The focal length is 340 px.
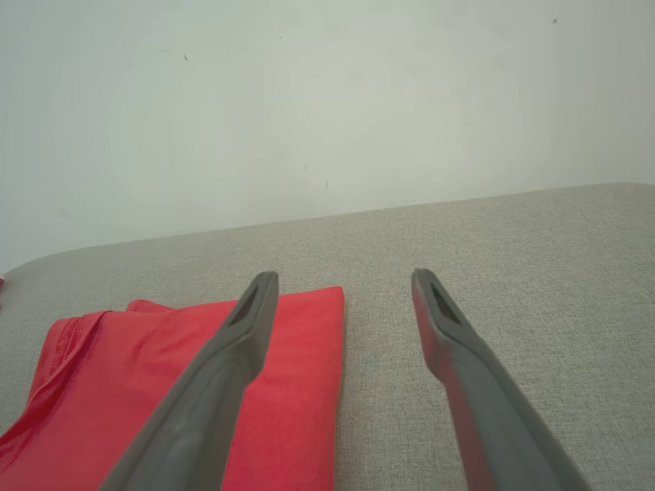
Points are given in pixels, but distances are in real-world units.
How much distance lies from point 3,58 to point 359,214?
2.339ft

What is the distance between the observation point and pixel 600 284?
0.241m

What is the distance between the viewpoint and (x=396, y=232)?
1.258 ft

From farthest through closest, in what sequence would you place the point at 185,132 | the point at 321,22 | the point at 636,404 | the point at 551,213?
the point at 185,132, the point at 321,22, the point at 551,213, the point at 636,404

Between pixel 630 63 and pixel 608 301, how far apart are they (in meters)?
0.467

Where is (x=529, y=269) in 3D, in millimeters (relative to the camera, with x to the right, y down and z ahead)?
(176, 20, 273)

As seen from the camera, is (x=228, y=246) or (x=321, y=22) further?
(x=321, y=22)

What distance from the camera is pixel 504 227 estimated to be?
34.6 centimetres

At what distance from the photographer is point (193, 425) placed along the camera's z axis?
6.2cm

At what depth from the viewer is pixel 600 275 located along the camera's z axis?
0.248 metres

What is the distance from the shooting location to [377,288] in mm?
294

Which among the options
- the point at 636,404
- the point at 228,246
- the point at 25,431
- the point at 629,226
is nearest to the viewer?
the point at 636,404

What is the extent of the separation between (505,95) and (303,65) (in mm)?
324

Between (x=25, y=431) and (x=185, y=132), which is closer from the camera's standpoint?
(x=25, y=431)

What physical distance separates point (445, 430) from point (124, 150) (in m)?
0.728

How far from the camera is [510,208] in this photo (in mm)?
390

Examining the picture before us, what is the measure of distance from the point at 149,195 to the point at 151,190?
12 mm

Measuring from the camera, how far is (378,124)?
22.51 inches

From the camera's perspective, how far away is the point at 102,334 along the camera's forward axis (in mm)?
256

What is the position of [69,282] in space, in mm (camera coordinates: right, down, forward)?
(-332, 49, 449)

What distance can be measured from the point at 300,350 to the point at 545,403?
152mm

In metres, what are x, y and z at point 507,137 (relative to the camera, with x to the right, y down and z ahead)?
(0.300, -0.181, 0.542)

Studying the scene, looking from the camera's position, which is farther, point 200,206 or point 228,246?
point 200,206
